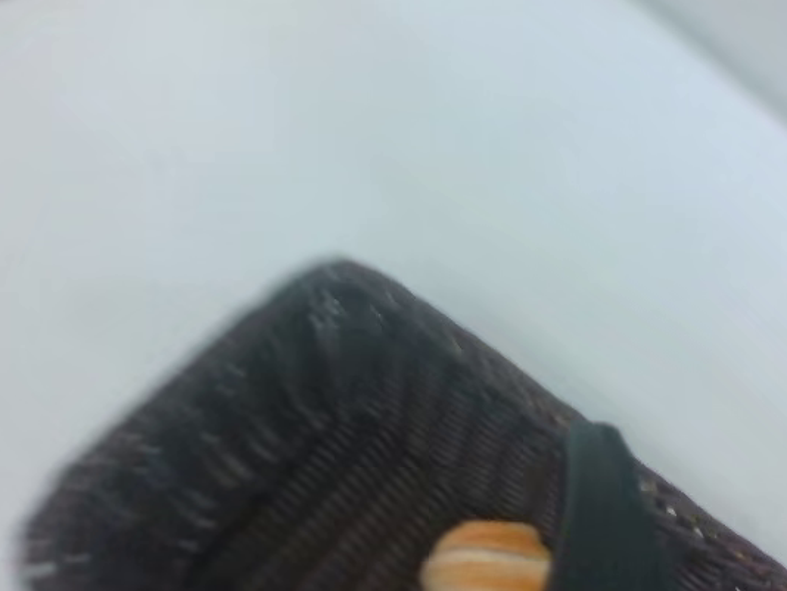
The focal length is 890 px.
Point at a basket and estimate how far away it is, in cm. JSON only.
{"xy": [296, 472], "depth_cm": 44.6}
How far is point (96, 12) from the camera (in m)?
0.671
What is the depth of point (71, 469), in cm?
38.4
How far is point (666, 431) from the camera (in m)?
0.479
